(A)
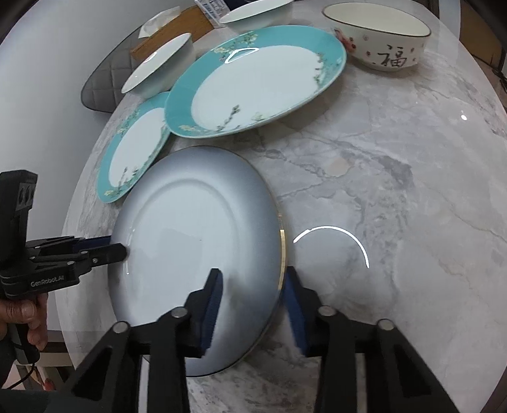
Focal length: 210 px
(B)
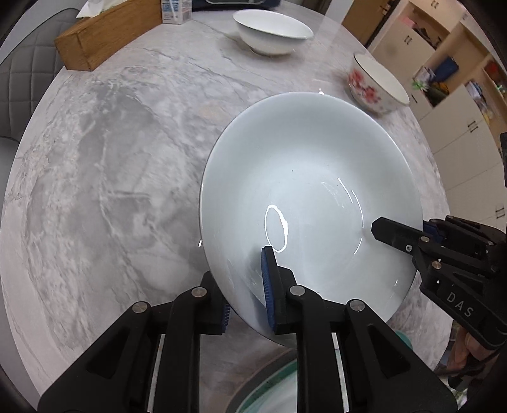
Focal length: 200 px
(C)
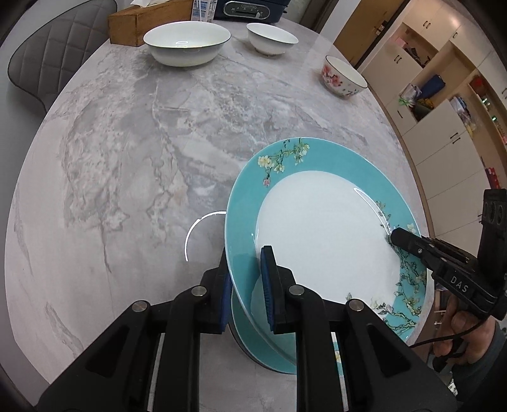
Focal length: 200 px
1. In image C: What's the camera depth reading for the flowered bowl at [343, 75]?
The flowered bowl at [343, 75] is at a depth of 29.7 cm.
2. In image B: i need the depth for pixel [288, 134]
The camera is separated from pixel [288, 134] by 12.6 cm.
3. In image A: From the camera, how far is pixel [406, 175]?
From the lens, pixel [406, 175] is about 11.5 cm away.
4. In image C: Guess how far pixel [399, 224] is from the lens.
Seen from the camera, pixel [399, 224] lies at a depth of 16.8 cm.
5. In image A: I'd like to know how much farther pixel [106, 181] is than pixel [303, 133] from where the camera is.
The depth of pixel [106, 181] exceeds that of pixel [303, 133] by 10.3 cm.
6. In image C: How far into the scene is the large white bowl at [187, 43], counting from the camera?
Seen from the camera, the large white bowl at [187, 43] lies at a depth of 29.3 cm.
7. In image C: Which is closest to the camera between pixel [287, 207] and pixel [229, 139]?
Of pixel [287, 207] and pixel [229, 139], the camera is closer to pixel [287, 207].
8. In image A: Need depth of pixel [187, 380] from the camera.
Pixel [187, 380] sits 12.2 cm from the camera.
